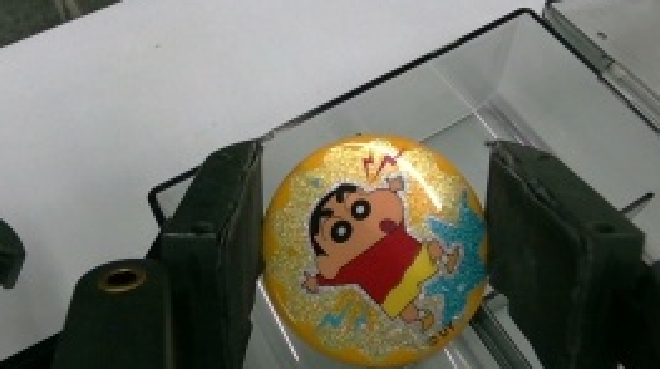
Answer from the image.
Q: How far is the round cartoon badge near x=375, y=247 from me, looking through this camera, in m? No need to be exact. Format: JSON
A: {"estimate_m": 0.09}
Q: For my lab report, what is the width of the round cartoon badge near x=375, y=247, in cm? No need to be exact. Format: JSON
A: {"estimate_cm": 4}
